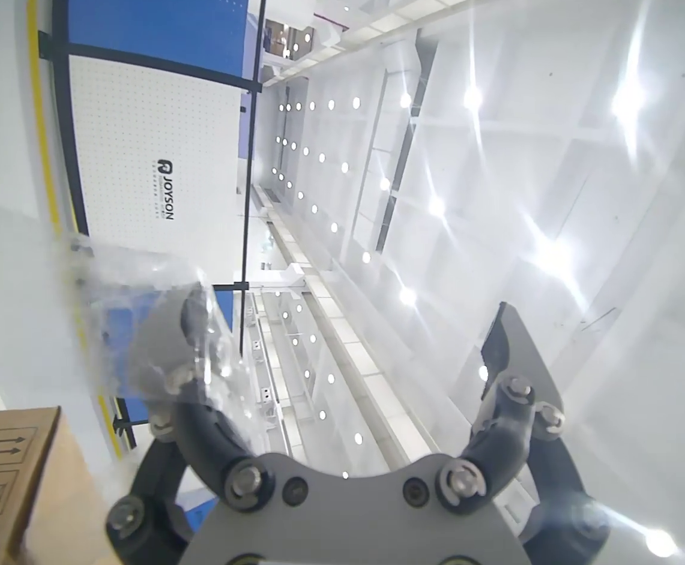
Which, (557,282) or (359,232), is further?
(359,232)

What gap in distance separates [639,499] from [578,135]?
5.420 meters

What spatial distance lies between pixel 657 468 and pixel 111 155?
21.831ft

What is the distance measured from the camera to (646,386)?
3.372 m

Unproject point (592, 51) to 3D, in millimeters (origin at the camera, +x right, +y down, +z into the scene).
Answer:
(3798, -3552, 3859)

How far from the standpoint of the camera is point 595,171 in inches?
156.14

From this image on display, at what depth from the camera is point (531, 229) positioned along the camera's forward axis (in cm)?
485.2

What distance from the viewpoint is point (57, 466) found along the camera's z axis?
224 mm

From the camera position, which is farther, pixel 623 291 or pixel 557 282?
pixel 557 282

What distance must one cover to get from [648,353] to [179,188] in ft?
18.465

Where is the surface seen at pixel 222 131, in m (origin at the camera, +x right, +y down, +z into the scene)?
(-0.812, -1.023, 1.957)

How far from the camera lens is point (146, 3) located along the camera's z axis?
1522mm

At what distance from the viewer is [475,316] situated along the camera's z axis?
19.033ft

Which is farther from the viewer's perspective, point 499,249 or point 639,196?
point 499,249

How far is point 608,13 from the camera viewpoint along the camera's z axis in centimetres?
357.7

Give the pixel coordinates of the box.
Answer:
(1, 484)

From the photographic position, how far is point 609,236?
3.825 meters

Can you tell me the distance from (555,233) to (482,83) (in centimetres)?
353.7
